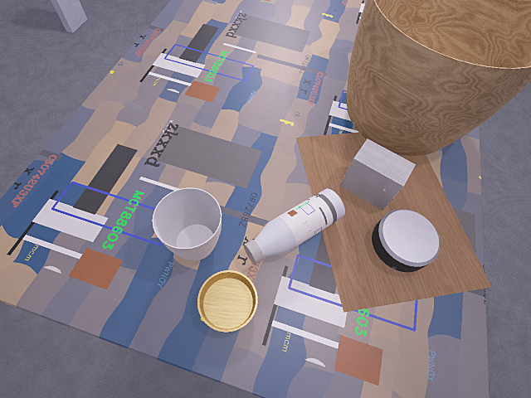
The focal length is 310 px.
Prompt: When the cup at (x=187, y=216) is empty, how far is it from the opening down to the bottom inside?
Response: Roughly 79 millimetres.

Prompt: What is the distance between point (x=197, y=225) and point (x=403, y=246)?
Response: Roughly 283 millimetres.

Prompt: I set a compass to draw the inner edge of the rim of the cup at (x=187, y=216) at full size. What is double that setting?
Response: Roughly 77 millimetres.

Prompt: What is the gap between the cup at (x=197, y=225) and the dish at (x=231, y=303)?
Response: Roughly 26 millimetres.

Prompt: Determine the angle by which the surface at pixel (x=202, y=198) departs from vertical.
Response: Roughly 5°.

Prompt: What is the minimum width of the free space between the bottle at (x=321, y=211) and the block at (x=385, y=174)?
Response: Roughly 43 millimetres.

